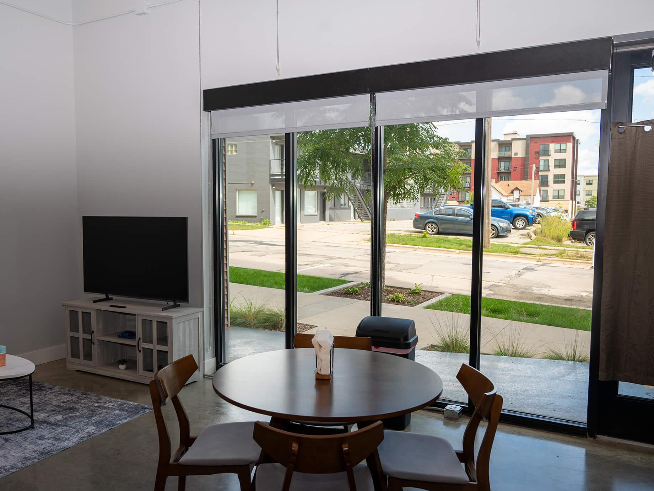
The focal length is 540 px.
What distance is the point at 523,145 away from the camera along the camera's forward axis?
3995 millimetres

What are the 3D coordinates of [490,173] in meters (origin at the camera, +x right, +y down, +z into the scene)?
(1.19, -0.53, 4.10)

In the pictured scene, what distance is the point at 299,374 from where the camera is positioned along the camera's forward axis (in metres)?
2.73

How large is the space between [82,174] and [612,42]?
493 cm

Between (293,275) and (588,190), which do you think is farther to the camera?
(293,275)

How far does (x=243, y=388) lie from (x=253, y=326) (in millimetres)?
2585

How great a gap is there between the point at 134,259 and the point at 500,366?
3.35 m

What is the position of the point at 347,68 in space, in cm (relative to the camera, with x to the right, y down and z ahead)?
(16, -141, 437)

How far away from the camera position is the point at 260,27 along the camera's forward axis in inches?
185

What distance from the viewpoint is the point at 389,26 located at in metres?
4.19

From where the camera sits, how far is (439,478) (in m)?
2.34

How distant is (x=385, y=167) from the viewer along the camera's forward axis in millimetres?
4400

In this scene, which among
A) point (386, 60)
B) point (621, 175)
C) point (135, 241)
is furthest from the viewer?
point (135, 241)

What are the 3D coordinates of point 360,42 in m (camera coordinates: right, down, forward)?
(0.25, -1.59, 4.31)

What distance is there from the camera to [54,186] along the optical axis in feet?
18.0

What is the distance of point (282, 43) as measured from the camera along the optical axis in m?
4.62

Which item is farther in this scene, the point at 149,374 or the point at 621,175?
the point at 149,374

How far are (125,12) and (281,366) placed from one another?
4224 millimetres

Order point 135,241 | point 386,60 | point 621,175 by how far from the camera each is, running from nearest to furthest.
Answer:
point 621,175
point 386,60
point 135,241

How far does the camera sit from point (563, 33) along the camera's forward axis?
3709 mm

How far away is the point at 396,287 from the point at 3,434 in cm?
310

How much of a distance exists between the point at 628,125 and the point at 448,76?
1201 mm

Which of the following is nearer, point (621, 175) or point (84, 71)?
point (621, 175)
